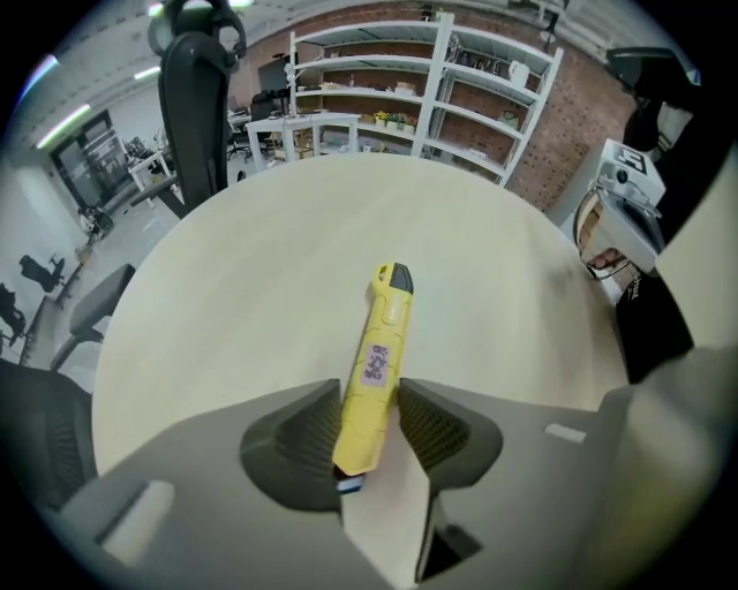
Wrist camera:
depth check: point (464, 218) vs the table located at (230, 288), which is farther Point (464, 218).
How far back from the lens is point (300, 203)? ~8.7 inches.
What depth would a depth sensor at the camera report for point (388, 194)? ~10.1 inches.
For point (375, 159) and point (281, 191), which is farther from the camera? Point (375, 159).
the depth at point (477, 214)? ~10.4 inches.
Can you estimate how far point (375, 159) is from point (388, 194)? ~6.9 inches.
